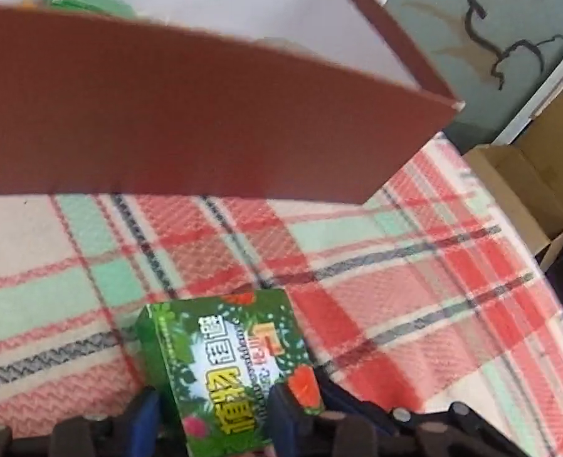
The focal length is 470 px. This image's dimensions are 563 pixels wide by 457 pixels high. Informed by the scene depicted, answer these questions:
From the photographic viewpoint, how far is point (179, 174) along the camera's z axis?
226 mm

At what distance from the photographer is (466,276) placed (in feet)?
1.04

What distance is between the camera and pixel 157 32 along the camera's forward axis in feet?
0.48

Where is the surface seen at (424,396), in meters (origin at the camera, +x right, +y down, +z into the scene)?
(0.075, 0.083, 0.222)

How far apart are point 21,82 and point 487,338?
0.963 ft

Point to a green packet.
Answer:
(86, 3)

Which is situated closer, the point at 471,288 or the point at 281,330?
the point at 281,330

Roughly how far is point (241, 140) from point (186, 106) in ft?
0.13

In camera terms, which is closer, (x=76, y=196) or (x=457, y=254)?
(x=76, y=196)

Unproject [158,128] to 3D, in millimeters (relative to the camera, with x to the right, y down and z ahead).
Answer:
(-51, -43, 191)

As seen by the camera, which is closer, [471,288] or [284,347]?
[284,347]

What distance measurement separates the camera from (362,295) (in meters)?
0.26

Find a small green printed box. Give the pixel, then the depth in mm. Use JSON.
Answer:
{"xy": [231, 372], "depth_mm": 154}

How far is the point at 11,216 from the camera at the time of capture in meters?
0.18

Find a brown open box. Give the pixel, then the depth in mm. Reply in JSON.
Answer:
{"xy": [130, 134], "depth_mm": 188}

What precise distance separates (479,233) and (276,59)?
0.847 feet

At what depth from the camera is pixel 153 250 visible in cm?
20.9

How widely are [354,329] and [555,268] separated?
1577mm

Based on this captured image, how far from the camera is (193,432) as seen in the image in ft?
0.45

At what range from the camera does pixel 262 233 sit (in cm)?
25.3
